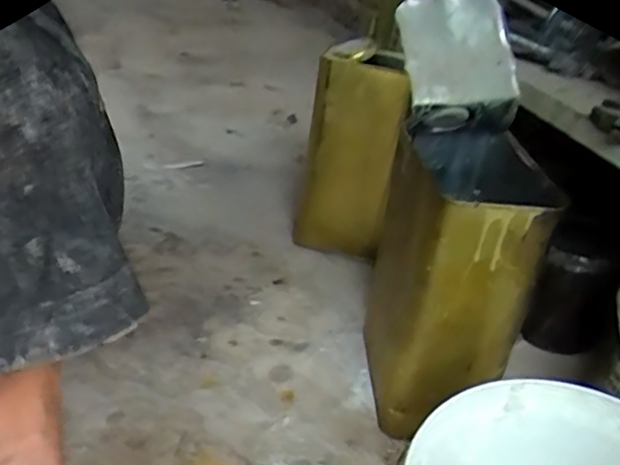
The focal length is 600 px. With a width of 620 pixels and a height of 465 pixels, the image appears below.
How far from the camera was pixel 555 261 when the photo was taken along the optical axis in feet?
2.08

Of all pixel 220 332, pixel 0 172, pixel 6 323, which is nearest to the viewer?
pixel 0 172

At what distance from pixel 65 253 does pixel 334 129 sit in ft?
2.32

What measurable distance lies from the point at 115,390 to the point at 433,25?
18.48 inches

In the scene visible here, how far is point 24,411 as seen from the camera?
1.053 feet

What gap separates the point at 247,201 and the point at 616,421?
70.0 centimetres

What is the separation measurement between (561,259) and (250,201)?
522mm

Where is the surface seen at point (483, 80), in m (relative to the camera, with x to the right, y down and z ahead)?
(0.158, -0.138, 0.549)

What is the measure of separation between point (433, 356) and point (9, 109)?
1.372ft

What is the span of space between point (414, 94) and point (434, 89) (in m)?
0.02

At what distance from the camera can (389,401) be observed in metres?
0.57

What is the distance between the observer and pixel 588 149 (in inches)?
24.60

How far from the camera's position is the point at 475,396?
0.39 meters

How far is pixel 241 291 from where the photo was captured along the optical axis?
75.0 cm

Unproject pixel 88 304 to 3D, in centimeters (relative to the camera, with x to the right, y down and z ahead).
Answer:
(-7.1, 2.3, 19.4)

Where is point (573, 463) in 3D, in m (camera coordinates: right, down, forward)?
(0.185, 0.162, 0.423)

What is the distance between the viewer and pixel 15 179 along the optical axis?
0.18m

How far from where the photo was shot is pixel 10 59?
0.590ft

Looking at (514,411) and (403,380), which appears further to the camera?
(403,380)

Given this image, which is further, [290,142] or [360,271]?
[290,142]

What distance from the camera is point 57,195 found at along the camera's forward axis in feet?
0.62

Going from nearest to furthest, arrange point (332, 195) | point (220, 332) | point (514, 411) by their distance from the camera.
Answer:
1. point (514, 411)
2. point (220, 332)
3. point (332, 195)

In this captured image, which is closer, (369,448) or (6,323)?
(6,323)
